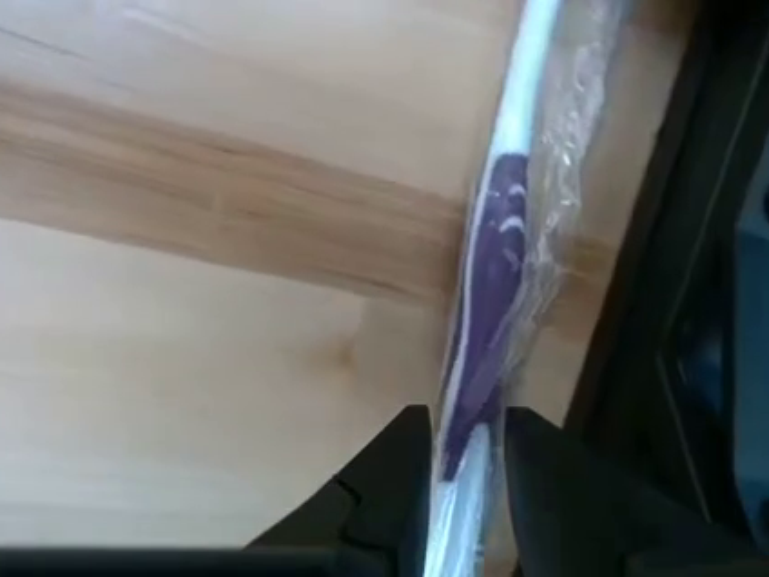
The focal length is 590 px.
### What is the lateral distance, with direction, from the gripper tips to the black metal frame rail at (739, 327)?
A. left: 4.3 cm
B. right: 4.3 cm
B

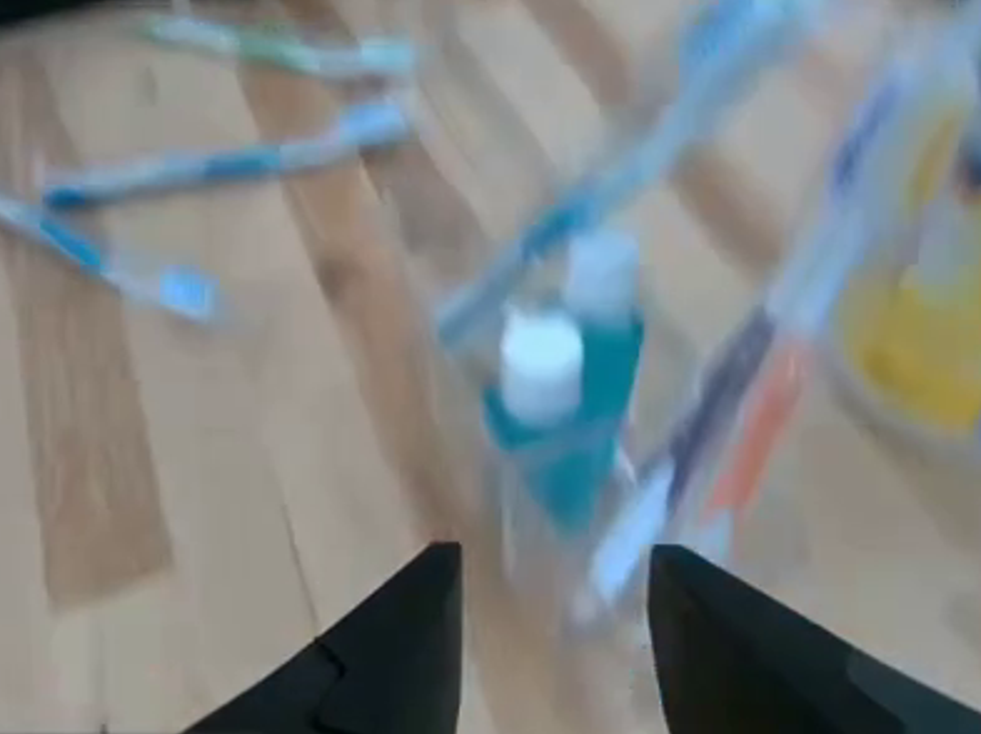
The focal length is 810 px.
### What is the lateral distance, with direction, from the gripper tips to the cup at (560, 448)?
Right: 1.5 cm

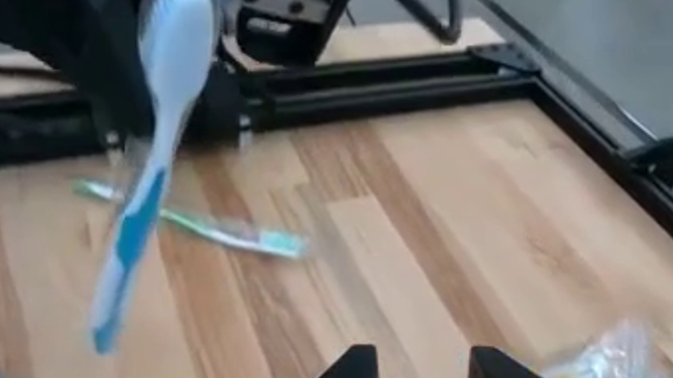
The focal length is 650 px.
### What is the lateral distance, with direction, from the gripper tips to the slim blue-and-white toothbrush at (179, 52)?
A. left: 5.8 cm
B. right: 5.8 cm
A

